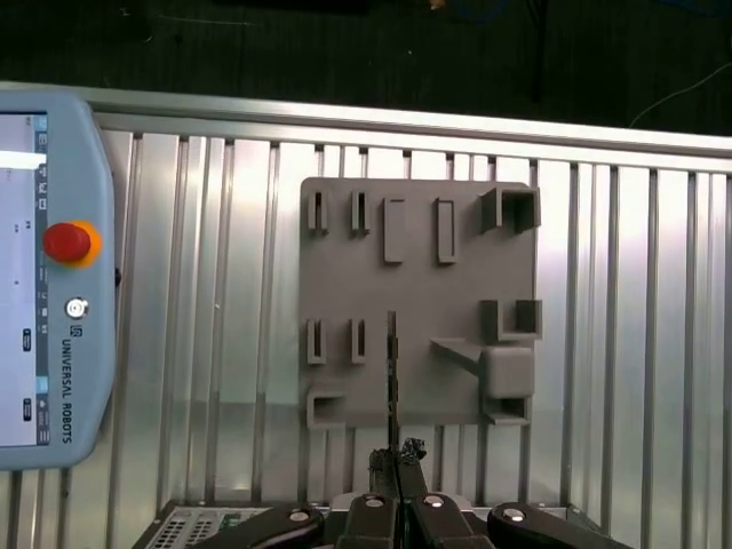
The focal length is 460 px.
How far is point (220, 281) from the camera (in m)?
0.392
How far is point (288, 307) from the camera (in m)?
0.395
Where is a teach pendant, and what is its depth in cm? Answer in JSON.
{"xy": [52, 287], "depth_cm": 34.7}
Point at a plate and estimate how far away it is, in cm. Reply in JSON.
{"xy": [418, 287], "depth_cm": 40.0}
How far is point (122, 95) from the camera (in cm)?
39.0
